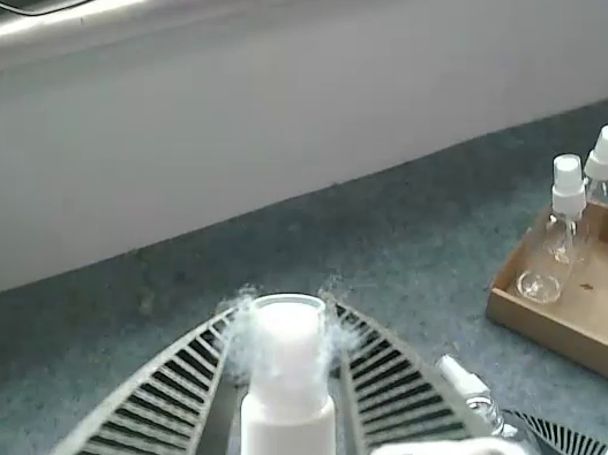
A string stretched from point (x=304, y=218) to point (x=91, y=186) would measure 22.5 centimetres.
From the lens, point (x=154, y=188) is about 53.3 centimetres away.
A straight line from point (x=516, y=205) to point (x=331, y=70) would be 24.4 centimetres long.
The z-distance from the camera to point (x=10, y=384) is 47.1 centimetres.
The range from the camera to point (x=304, y=218) is 58.5 centimetres.
